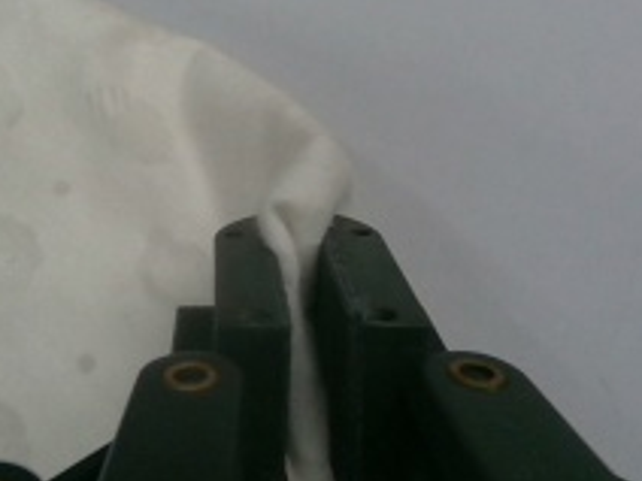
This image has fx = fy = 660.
Identify the one closer to the camera: the spot at pixel (234, 216) or the spot at pixel (507, 137).
=> the spot at pixel (234, 216)
How far away does the spot at pixel (46, 173) sit from the point where this was shot?
=> 128 mm
The spot at pixel (637, 192) — depth?
=> 168 mm
How much more depth does the spot at pixel (585, 161) have than the spot at pixel (204, 316)?
=> 82 mm
i need the depth for the spot at pixel (613, 282)
=> 155 mm
Tell me how far it is between the spot at pixel (46, 173) and the spot at pixel (204, 316).
=> 61 mm
